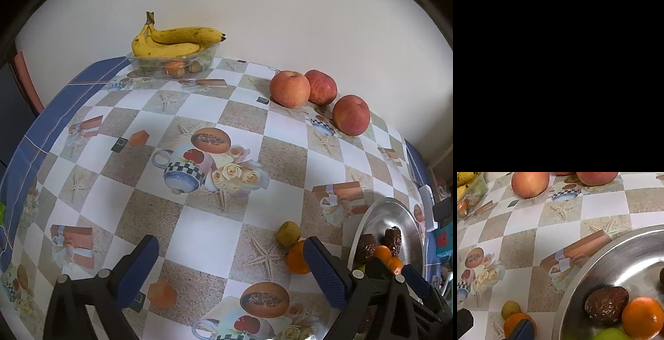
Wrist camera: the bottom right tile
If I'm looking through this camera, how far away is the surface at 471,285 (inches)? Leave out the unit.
10.5

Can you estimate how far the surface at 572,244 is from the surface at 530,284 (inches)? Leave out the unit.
2.9

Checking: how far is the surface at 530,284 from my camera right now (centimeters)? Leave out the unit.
22.3

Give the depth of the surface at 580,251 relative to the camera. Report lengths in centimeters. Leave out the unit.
21.8

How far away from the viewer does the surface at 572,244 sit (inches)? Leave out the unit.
8.9

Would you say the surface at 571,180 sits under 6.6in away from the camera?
no

